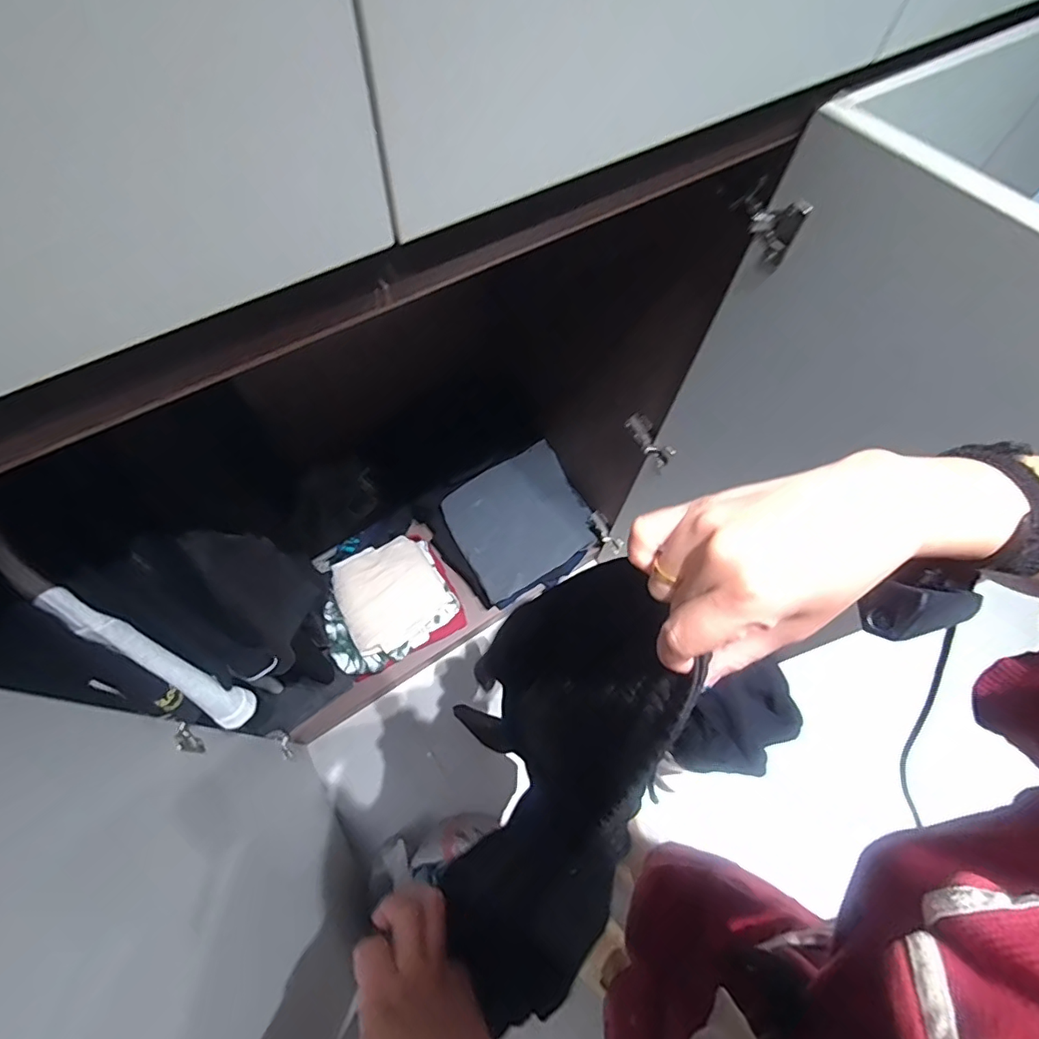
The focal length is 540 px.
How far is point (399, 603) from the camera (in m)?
1.080
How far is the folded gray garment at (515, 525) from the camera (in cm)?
123.8
